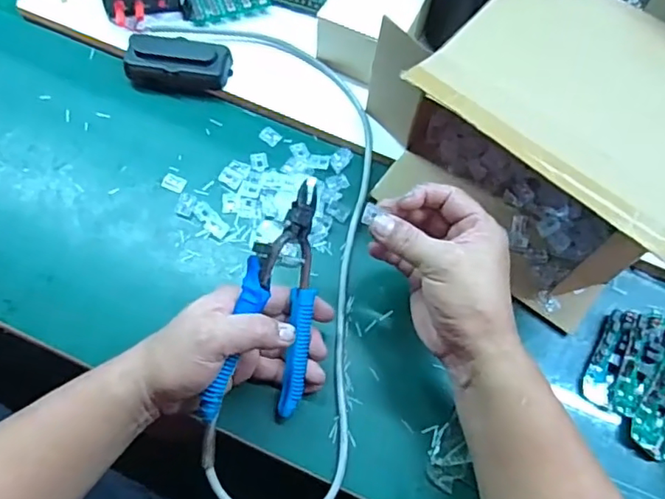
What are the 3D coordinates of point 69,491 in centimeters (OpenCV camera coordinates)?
(-18.3, 16.9, 38.3)

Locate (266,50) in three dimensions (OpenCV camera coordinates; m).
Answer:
(-0.072, -0.216, 0.615)

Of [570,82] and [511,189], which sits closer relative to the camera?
[570,82]

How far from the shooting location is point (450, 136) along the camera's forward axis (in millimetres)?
569

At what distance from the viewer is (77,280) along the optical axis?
0.500m

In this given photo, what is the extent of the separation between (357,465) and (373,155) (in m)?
0.293

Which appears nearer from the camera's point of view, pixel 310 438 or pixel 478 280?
pixel 478 280

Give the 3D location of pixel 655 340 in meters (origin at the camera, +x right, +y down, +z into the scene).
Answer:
(0.279, 0.079, 0.496)

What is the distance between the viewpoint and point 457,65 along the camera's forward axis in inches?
17.94

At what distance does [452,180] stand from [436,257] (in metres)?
0.182

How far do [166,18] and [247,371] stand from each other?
1.333 feet

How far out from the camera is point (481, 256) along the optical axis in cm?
40.0

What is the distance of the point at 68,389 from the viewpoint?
39.1 cm

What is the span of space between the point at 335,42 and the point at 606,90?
0.259m

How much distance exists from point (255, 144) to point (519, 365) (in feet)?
1.091

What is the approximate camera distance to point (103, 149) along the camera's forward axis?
56.3 centimetres

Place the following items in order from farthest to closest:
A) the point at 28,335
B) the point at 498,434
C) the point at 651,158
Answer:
the point at 28,335, the point at 651,158, the point at 498,434

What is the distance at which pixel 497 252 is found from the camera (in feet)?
1.341

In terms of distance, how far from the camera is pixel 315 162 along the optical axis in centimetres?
56.2

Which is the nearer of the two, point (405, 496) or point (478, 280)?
point (478, 280)

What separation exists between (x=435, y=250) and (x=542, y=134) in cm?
13.8

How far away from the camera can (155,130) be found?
574mm

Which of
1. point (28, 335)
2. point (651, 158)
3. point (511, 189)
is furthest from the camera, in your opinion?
point (511, 189)
